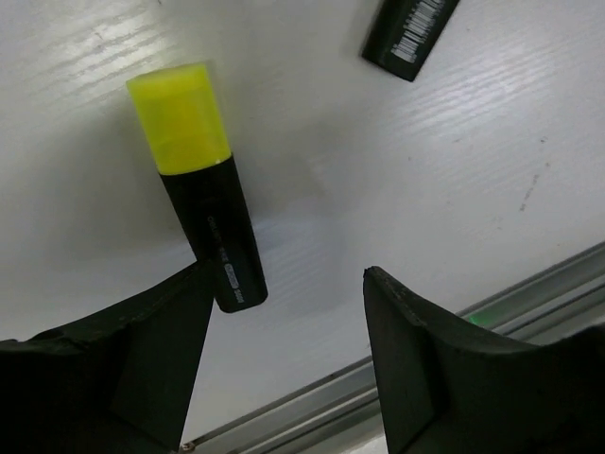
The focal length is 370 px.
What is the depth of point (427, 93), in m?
0.155
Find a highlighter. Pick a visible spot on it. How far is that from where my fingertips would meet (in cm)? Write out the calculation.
Where the fingertips would meet: at (287, 272), depth ≈ 14.9 cm
Highlighter: at (175, 101), depth ≈ 11.9 cm
Ahead = object depth - fingertip depth = 11.9 - 14.9 = -3.0 cm
Right of the fingertips ≈ -3.5 cm
Down from the fingertips ≈ -5.8 cm
Distance = √(ahead² + right² + down²) = √((-3.0)² + (-3.5)² + (-5.8)²) = 7.4 cm
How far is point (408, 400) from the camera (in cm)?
8.6
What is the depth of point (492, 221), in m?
0.199
